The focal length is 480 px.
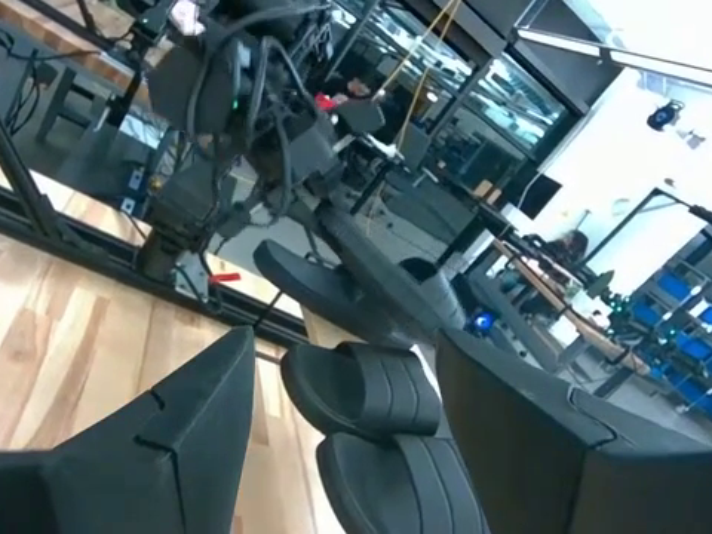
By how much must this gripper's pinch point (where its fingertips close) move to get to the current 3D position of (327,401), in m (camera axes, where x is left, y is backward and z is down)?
(0.024, -0.278, 0.090)

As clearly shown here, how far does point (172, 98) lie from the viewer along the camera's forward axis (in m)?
0.33

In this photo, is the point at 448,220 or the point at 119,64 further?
the point at 448,220

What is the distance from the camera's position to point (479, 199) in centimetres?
444.0

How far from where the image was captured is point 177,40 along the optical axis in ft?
1.09

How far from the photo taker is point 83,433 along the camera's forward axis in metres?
0.06

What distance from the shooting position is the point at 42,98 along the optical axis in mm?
2342

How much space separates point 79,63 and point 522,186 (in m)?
3.73

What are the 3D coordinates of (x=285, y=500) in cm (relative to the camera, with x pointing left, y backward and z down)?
(7.7, -52.1, 25.4)

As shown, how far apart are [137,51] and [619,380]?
136.45 inches

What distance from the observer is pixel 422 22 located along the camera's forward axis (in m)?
4.79

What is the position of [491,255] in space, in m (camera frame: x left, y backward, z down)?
(-1.101, -4.085, -0.092)

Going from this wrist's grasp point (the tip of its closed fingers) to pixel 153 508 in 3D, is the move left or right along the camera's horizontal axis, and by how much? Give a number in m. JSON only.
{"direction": "left", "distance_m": 0.021}

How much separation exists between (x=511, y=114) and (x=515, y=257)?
209.0 centimetres

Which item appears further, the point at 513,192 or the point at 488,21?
the point at 488,21

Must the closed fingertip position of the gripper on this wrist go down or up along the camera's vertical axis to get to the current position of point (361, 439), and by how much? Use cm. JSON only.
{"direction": "down", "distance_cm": 12.0}

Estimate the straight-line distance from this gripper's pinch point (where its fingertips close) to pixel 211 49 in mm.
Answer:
288

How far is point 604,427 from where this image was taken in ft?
0.22

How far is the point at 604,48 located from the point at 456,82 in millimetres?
1579

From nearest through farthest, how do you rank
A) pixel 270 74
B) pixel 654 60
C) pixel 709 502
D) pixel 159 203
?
pixel 709 502
pixel 270 74
pixel 159 203
pixel 654 60

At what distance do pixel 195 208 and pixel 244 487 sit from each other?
0.33 metres

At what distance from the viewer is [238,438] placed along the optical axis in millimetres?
84

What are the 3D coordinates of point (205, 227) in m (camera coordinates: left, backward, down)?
(0.199, -0.625, -0.052)

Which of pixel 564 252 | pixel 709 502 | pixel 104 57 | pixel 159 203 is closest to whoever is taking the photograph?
pixel 709 502

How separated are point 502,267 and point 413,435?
372.4 cm

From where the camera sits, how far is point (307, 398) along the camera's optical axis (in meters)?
0.38
